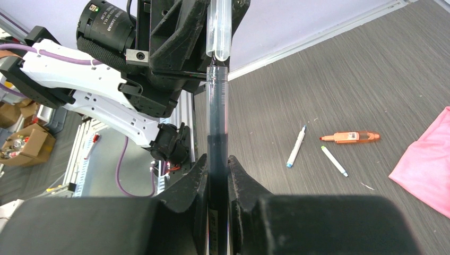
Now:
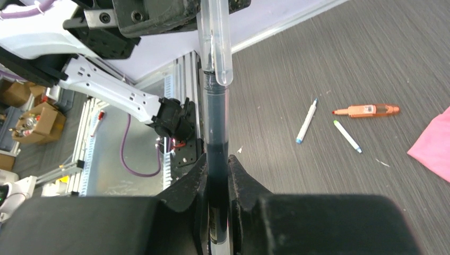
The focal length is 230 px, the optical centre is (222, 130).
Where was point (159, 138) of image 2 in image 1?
[154, 161]
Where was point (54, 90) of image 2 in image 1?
[46, 112]
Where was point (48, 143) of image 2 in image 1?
[34, 166]
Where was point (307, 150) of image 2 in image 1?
[297, 174]
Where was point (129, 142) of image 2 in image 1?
[124, 165]
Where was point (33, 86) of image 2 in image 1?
[24, 107]
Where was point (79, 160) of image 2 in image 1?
[70, 183]
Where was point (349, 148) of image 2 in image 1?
[336, 172]
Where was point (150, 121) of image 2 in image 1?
[148, 145]
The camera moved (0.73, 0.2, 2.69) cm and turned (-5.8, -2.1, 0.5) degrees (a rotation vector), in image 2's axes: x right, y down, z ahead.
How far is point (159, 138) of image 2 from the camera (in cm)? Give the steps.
Same point in image 1: (154, 161)
Lens distortion: small
With the camera's turn undone = (154, 161) rotated by (5.8, 2.1, -0.5) degrees = (164, 138)
Shift in x = 164 − 159 = 5 px, too small to triangulate
Depth ≈ 71.1 cm
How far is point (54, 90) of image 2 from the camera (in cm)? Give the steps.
Same point in image 1: (46, 112)
Lens distortion: small
With the camera's turn undone = (46, 112) rotated by (5.8, 2.1, -0.5) degrees = (57, 91)
Shift in x = 57 − 54 = 3 px, too small to triangulate
Depth ≈ 273.0 cm
